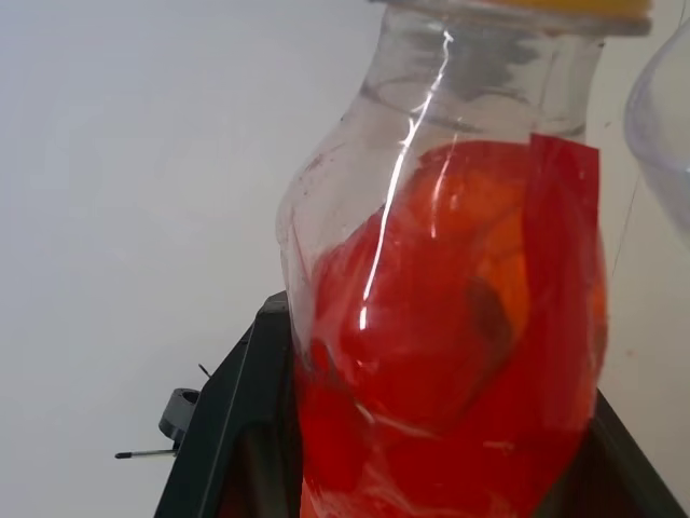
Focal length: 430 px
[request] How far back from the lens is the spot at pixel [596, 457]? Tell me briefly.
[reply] 2.6 inches or so.
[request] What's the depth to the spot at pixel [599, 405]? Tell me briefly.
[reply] It's about 2.8 inches away.
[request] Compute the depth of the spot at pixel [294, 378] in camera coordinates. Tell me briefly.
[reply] Maybe 2.7 inches.
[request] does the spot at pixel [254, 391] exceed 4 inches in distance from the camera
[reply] No
